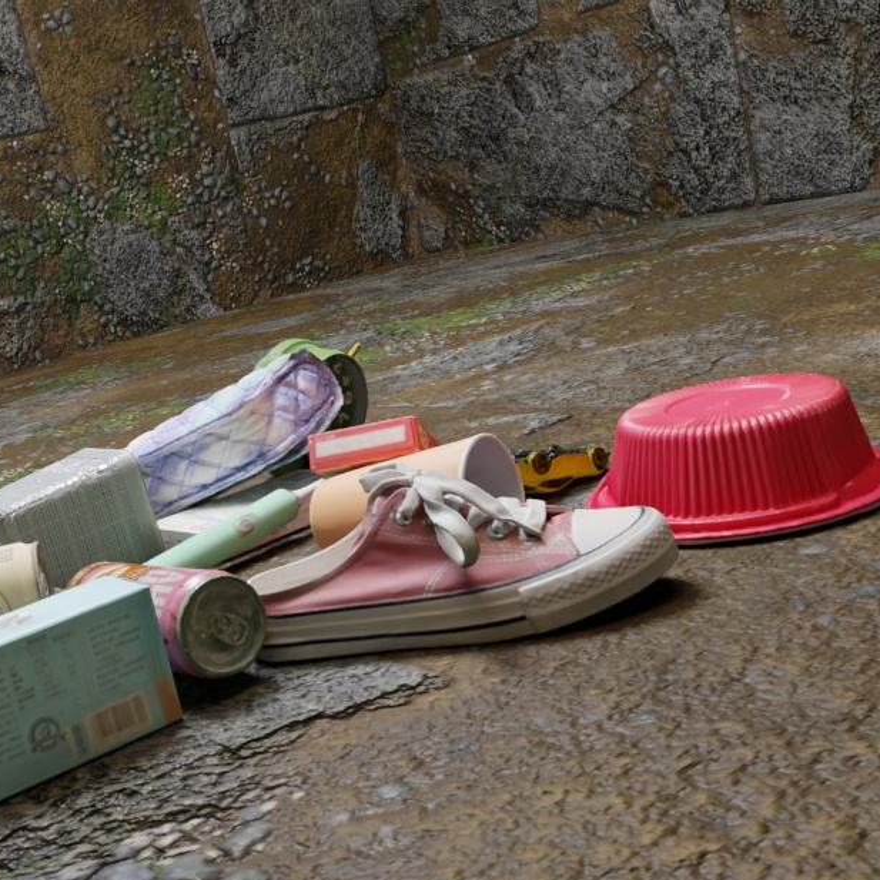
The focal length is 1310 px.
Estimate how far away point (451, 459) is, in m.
0.798
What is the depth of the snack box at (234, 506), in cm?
101.6
